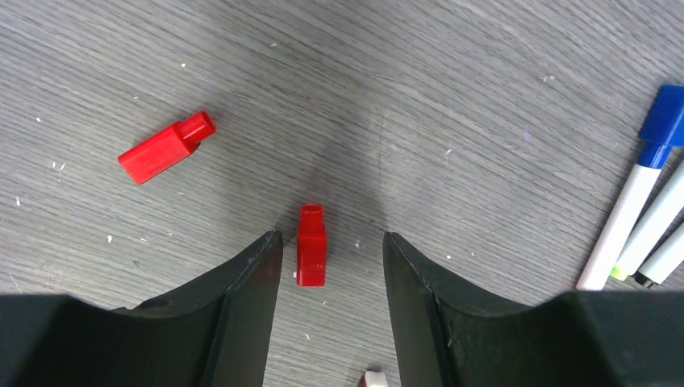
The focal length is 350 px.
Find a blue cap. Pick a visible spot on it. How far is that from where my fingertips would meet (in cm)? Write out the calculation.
Where the fingertips would meet: pixel (330, 240), depth ≈ 14.9 cm
Blue cap: pixel (661, 133), depth ≈ 14.1 cm
Forward = object depth - fingertip depth = 14.1 - 14.9 = -0.8 cm
Right of the fingertips ≈ 13.5 cm
Down from the fingertips ≈ -4.4 cm
Straight-line distance = √(forward² + right² + down²) = √((-0.8)² + 13.5² + (-4.4)²) = 14.2 cm
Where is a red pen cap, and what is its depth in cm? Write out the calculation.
Location: (172, 144)
Edges: (127, 171), (211, 120)
Apparent size = √((211 - 127)² + (171 - 120)²) = 98 px
True size ≈ 3.4 cm
Depth = focal length × true size / apparent size = 350 × 3.4 / 98 = 12.1 cm
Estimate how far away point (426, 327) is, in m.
0.076
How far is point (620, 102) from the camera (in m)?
0.144
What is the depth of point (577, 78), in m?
0.139
